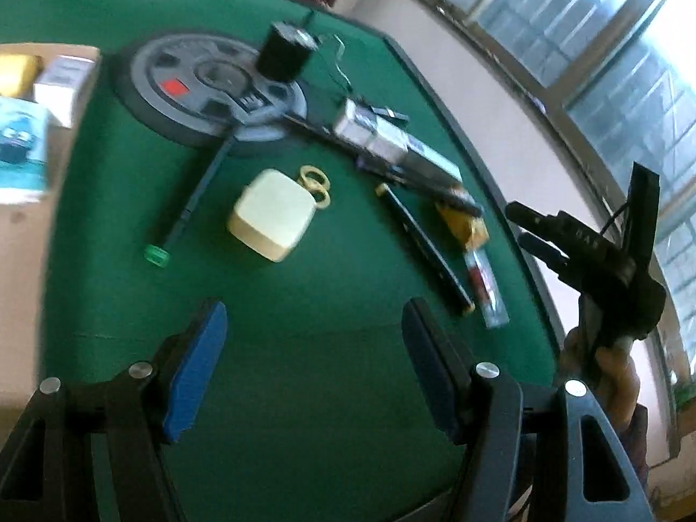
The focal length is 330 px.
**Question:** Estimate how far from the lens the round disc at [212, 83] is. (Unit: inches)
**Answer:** 11.4 inches or so.

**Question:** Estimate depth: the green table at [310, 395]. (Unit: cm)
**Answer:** That's 17.4 centimeters.

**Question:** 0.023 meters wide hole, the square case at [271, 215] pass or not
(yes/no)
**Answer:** No

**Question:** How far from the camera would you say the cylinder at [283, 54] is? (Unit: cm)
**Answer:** About 31.8 centimeters.

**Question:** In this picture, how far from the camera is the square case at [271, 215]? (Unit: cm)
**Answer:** Estimated at 20.9 centimeters.

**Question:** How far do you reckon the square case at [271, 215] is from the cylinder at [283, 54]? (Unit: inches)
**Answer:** Roughly 8.1 inches in a straight line.

